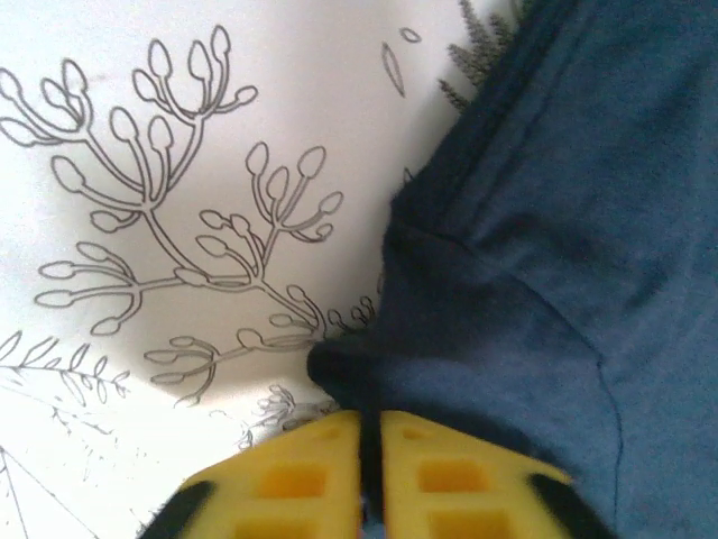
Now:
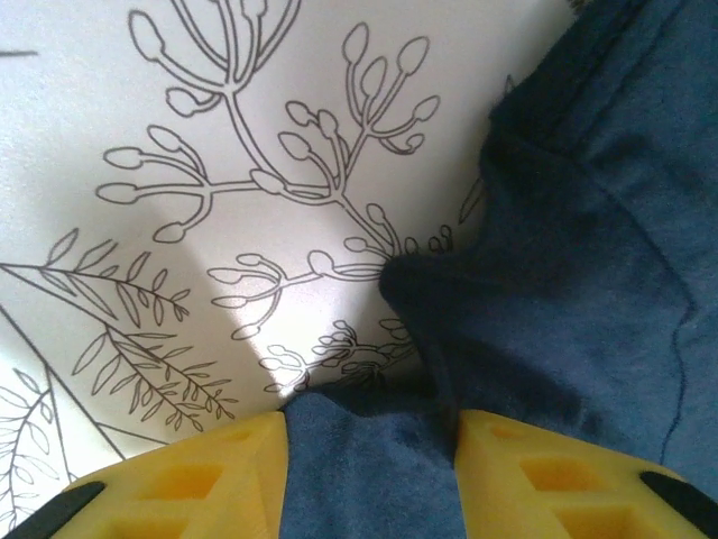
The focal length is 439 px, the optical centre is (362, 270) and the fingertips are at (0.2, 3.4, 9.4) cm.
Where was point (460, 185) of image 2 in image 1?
[374, 262]
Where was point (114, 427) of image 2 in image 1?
[69, 494]
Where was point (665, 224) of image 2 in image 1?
[559, 289]
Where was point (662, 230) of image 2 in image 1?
[557, 294]
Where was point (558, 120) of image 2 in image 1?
[444, 211]
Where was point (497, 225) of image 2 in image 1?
[397, 303]
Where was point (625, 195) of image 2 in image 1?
[516, 269]
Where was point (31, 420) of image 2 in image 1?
out of view
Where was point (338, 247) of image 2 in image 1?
[264, 324]
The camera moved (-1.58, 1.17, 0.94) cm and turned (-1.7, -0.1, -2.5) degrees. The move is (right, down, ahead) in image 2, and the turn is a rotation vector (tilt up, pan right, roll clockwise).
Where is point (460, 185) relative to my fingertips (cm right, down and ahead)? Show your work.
In image 1: (374, 262)
Lens distortion: small
Without the rotation = (374, 262) rotated by (1.7, 0.1, 2.5) degrees = (375, 250)
Shift in x = 375 − 460 = -85 px
Pixels from centre = 375 − 362 = 13 px
Depth = (focal length × move right − pixels from centre × move ahead) ÷ shift = (439 × (-1.58) − 13 × 0.94) ÷ (-85) = (-693.62 − 12.22) ÷ (-85) = -705.84 ÷ (-85) = 8.3 cm
Right of the camera = (x − centre x) × depth ÷ focal length = (460 − 362) × 8.3 ÷ 439 = 1.9 cm
Down from the camera = (y − centre y) × depth ÷ focal length = (185 − 270) × 8.3 ÷ 439 = -1.6 cm
From the fingertips = (right, down, depth) − fingertips = (1.9, -1.6, 8.3) − (0.2, 3.4, 9.4) = (1.7, -5.0, -1.1) cm
If I closed now, would that point be between the fingertips? no
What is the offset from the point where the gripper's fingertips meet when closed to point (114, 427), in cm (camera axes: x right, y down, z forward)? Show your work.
In image 1: (69, 494)
Lens distortion: small
Without the rotation = (69, 494) rotated by (1.7, 0.1, 2.5) degrees = (65, 465)
Shift in x = 65 − 114 = -49 px
Pixels from centre = 65 − 362 = -297 px
Depth = (focal length × move right − pixels from centre × move ahead) ÷ shift = (439 × (-1.58) − (-297) × 0.94) ÷ (-49) = (-693.62 − (-279.18)) ÷ (-49) = -414.44 ÷ (-49) = 8.5 cm
Right of the camera = (x − centre x) × depth ÷ focal length = (114 − 362) × 8.5 ÷ 439 = -4.8 cm
Down from the camera = (y − centre y) × depth ÷ focal length = (427 − 270) × 8.5 ÷ 439 = 3.0 cm
From the fingertips = (right, down, depth) − fingertips = (-4.8, 3.0, 8.5) − (0.2, 3.4, 9.4) = (-5.0, -0.4, -0.9) cm
If I closed now, would that point be between the fingertips? no
